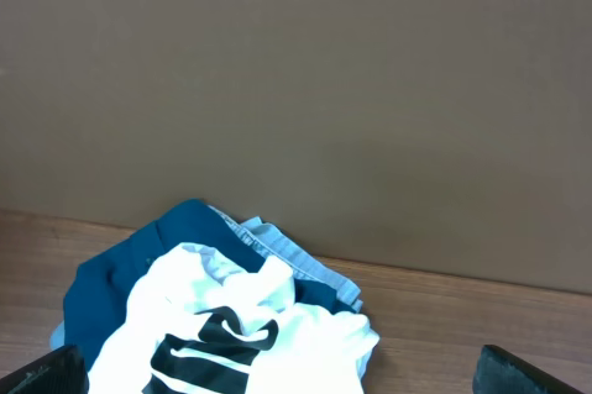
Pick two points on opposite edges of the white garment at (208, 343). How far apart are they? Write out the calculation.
Physical span: about 23.9 cm
Edges: (105, 343), (375, 343)
Span in the image = 375 - 105 = 270 px
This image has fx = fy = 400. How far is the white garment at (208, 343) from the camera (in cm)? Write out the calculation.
Distance = focal length * physical span / span in the image = 400 * 23.9 / 270 = 35.4 cm
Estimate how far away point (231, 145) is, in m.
0.39
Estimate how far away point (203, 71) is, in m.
0.32
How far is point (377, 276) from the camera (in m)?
0.54
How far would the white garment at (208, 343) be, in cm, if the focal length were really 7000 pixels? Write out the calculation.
Distance = focal length * physical span / span in the image = 7000 * 23.9 / 270 = 619.6 cm
